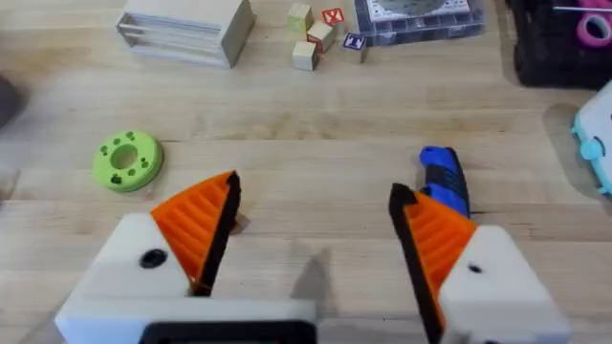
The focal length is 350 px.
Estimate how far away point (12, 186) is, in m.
0.483
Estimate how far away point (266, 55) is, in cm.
55.3
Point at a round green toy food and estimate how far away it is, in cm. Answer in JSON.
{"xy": [128, 159], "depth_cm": 48.6}
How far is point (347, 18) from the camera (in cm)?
57.2
